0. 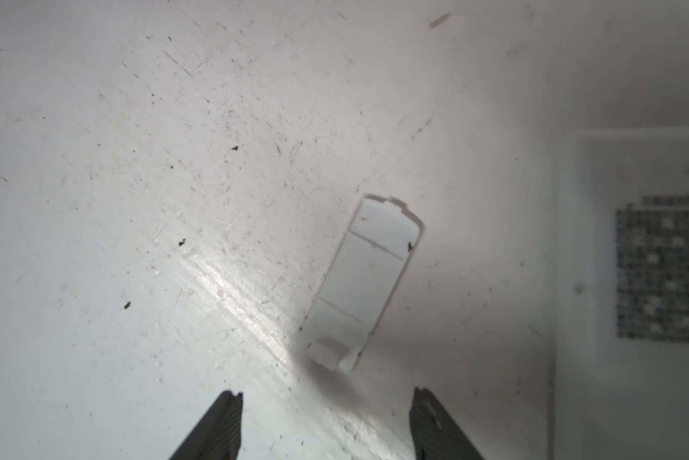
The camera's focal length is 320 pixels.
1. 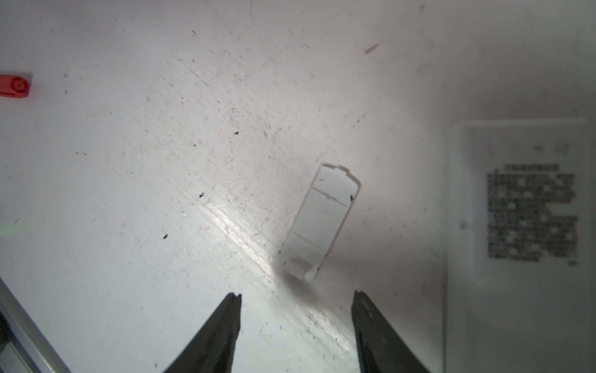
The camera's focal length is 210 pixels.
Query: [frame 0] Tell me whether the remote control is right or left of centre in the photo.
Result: right
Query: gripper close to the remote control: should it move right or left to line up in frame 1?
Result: right
